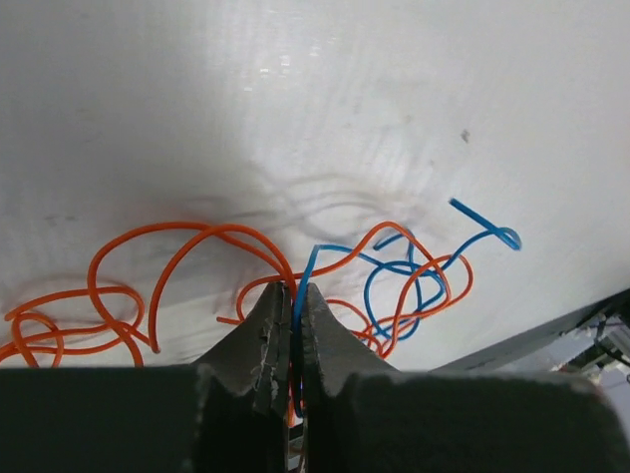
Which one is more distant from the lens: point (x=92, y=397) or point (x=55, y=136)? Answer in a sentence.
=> The farther one is point (x=55, y=136).
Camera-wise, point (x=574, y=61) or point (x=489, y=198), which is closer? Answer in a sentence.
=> Point (x=574, y=61) is closer.
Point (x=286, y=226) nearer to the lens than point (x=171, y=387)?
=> no
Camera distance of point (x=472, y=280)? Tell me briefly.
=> Maybe 24.4 centimetres.
